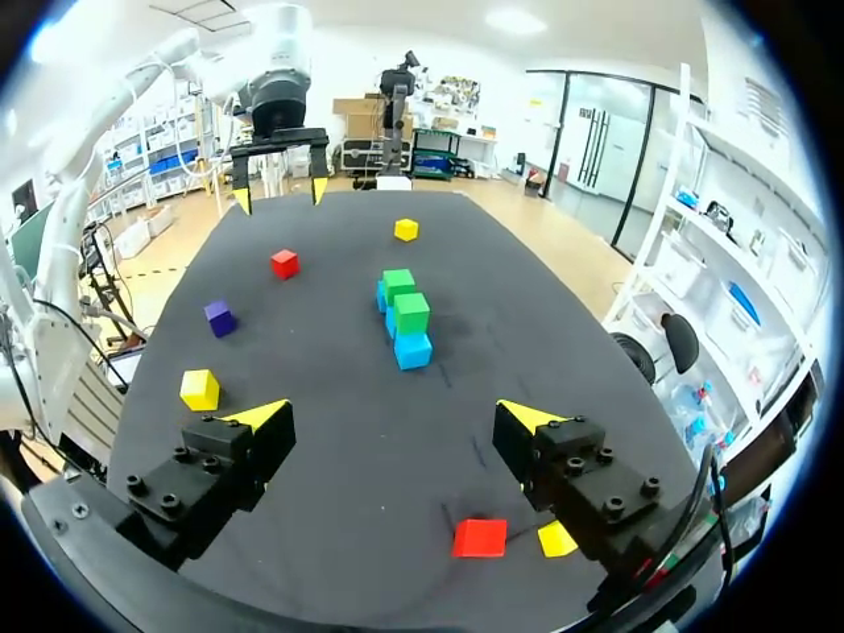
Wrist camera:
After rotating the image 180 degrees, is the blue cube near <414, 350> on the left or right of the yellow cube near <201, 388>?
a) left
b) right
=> a
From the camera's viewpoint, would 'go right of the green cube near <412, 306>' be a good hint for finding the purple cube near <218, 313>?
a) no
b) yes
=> a
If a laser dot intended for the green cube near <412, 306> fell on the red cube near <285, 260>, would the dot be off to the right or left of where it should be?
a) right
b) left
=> b
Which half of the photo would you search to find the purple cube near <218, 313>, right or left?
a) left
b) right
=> a
